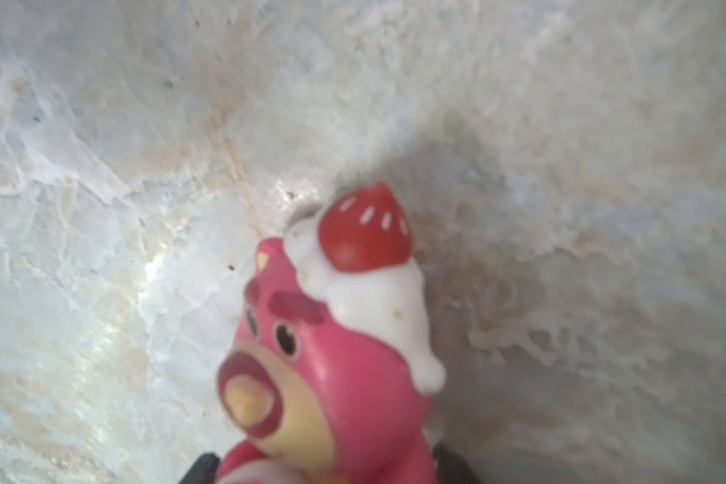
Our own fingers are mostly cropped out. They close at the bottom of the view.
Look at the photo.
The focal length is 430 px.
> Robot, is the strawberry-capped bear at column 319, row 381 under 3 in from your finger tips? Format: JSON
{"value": true}
